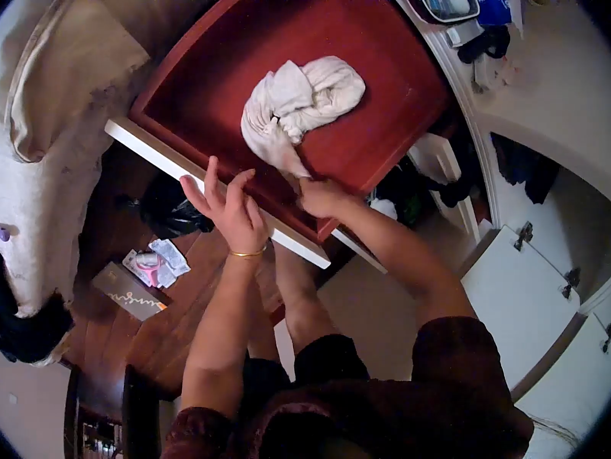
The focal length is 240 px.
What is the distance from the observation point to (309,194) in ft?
1.406

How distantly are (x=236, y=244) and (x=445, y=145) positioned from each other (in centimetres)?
42.7

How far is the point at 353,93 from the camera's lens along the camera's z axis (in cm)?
37.2

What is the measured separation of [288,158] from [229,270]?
0.243 m

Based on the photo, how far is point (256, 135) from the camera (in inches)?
15.79

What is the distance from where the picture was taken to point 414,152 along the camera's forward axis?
53.7cm

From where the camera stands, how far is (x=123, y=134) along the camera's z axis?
0.223 metres

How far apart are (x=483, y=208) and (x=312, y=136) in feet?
2.080

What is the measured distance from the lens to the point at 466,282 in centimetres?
57.8

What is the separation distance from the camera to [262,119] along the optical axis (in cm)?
39.4

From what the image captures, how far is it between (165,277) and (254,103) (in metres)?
0.873

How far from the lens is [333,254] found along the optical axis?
3.431 feet

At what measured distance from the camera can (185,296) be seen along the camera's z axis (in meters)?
1.049

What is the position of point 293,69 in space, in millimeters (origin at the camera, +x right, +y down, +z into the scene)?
(-17, -266, 328)

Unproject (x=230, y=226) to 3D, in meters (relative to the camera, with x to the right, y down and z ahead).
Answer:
(-0.106, -0.005, 0.324)

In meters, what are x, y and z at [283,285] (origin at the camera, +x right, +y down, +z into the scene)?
(-0.066, 0.170, 0.697)
